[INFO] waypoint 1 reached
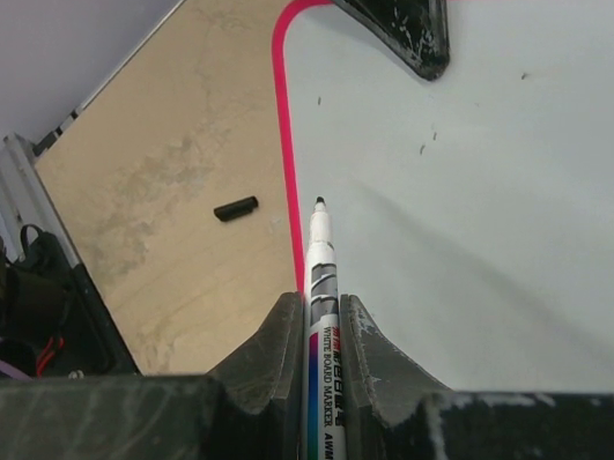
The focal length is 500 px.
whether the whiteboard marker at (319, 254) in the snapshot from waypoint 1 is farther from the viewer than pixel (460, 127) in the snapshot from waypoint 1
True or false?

false

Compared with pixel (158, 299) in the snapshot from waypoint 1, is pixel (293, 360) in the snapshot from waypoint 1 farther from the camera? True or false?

false

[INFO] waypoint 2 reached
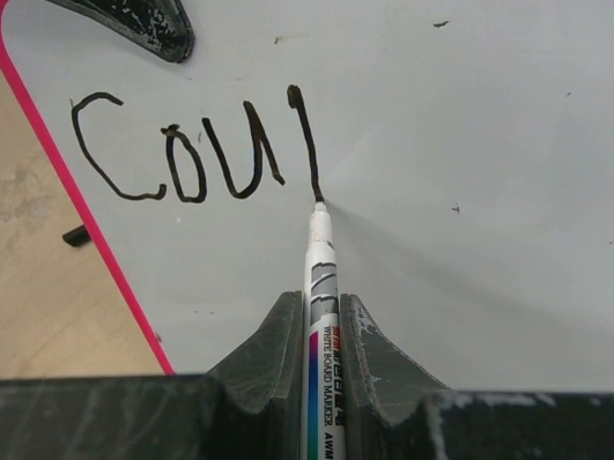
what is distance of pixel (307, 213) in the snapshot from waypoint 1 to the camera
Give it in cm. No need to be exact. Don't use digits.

twenty-five centimetres

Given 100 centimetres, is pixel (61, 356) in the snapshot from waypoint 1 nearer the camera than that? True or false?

true

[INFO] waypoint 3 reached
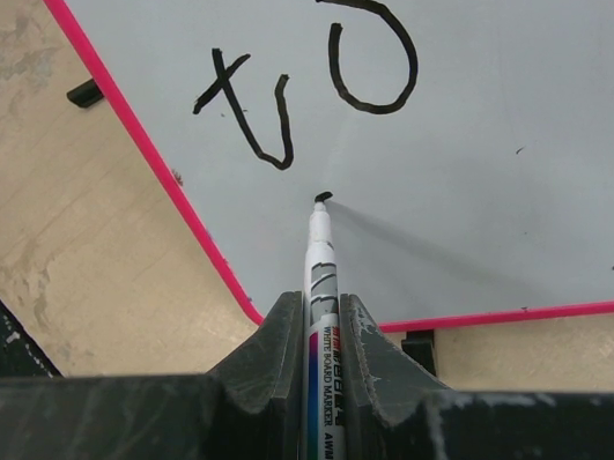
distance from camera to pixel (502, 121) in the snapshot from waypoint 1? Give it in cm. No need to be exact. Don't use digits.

eighteen centimetres

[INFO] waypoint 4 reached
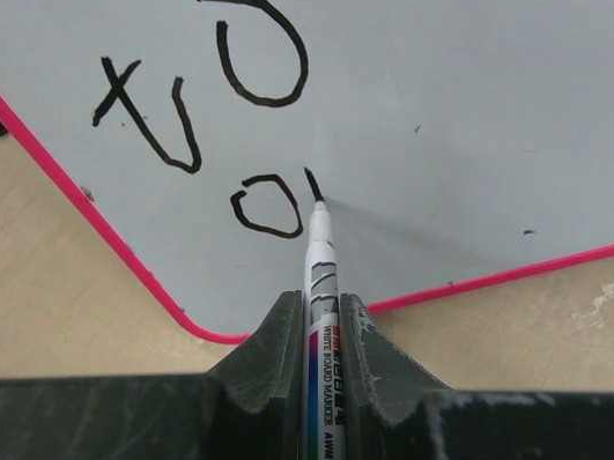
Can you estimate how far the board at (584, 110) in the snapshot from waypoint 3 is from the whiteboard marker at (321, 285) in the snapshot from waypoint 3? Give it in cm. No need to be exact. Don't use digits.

ten centimetres

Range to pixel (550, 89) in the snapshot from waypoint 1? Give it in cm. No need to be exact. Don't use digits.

seventeen centimetres

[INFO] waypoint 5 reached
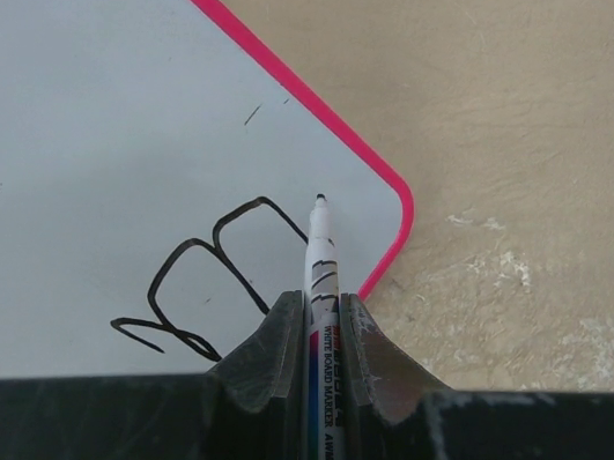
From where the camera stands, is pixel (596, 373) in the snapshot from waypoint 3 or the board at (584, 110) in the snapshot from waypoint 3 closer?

the board at (584, 110) in the snapshot from waypoint 3

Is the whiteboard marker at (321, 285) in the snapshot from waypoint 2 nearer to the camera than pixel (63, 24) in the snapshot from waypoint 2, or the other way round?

the whiteboard marker at (321, 285) in the snapshot from waypoint 2

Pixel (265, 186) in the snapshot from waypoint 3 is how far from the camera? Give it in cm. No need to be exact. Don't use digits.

twenty centimetres

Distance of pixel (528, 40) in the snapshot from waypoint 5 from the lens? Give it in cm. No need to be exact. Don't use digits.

twenty-five centimetres

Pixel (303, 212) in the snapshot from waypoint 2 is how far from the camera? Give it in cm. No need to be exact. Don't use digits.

nineteen centimetres

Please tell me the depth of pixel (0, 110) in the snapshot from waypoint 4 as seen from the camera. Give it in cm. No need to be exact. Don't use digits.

seventeen centimetres

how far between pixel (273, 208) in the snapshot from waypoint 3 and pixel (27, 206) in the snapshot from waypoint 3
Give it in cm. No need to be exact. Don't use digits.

twenty-five centimetres

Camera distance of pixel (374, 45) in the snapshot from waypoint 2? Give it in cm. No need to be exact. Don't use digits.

fifteen centimetres

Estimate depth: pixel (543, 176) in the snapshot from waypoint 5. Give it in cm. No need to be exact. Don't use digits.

twenty-four centimetres

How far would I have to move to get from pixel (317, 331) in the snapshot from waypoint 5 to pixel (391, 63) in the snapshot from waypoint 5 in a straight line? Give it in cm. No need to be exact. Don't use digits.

nineteen centimetres

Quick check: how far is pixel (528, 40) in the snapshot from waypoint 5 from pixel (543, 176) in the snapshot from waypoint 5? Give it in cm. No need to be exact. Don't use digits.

seven centimetres

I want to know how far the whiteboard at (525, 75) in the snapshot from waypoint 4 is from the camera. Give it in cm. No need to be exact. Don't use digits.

sixteen centimetres

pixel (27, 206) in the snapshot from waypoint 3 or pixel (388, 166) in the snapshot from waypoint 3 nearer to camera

pixel (388, 166) in the snapshot from waypoint 3

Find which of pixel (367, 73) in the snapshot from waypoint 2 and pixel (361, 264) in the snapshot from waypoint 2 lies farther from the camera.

pixel (361, 264) in the snapshot from waypoint 2

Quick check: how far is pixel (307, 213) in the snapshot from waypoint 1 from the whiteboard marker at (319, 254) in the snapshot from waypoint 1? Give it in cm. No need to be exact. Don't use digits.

nine centimetres

